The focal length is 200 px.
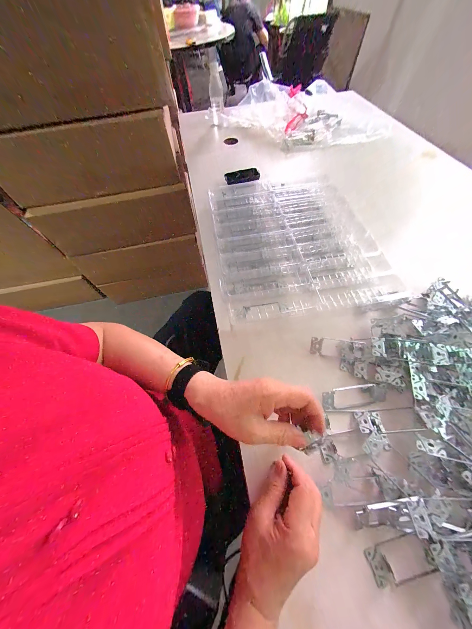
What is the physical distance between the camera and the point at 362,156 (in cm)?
65.2

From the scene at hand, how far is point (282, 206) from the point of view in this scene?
53.5 centimetres

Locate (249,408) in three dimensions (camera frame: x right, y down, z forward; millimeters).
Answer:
(15, 106, 230)

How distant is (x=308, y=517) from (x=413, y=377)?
0.833ft

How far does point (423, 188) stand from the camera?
0.644 meters

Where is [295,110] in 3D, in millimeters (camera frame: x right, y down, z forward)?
(244, -831, 828)

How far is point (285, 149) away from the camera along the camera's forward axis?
2.432 ft

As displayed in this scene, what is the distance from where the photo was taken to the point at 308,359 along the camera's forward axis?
382mm

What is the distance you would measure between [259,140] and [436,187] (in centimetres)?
60.9

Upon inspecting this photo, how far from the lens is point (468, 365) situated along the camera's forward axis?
32.3 cm

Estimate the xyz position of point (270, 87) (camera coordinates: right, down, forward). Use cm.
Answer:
(14.6, -94.7, 84.9)

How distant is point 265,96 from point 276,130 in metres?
0.194

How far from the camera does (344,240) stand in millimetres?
465

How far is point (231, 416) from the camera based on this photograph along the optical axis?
233mm

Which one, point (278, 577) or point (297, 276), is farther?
point (297, 276)

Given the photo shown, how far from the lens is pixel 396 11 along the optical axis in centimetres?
127.3

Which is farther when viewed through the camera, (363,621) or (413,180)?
(413,180)

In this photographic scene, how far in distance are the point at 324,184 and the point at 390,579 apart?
2.378 feet

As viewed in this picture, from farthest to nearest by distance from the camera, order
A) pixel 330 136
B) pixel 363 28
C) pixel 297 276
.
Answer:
1. pixel 363 28
2. pixel 330 136
3. pixel 297 276

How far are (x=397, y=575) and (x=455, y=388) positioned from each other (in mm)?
258

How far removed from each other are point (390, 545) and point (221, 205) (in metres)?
0.700

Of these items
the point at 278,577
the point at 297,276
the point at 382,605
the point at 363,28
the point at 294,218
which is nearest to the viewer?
the point at 278,577

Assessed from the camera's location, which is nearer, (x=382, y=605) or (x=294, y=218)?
(x=382, y=605)
